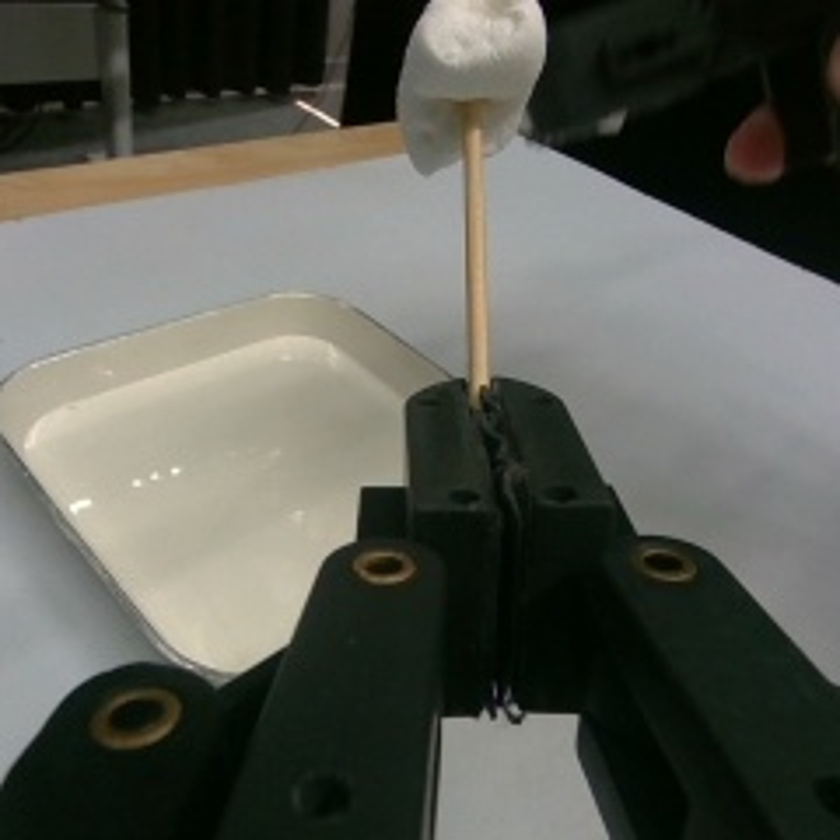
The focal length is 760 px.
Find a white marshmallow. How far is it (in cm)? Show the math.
Position in the image: (474, 50)
Opposite edges: (400, 87), (533, 87)
Apparent size = 533 - 400 = 133 px
Physical size ≈ 2.2 cm
Distance from the camera = focal length · physical size / apparent size = 760 · 2.2 / 133 = 12.6 cm
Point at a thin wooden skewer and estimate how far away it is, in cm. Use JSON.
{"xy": [470, 124], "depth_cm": 13.2}
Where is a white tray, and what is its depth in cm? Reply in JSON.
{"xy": [201, 432], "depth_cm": 27.3}
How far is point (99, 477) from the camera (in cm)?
24.7
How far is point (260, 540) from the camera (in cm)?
24.0
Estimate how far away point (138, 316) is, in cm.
32.5
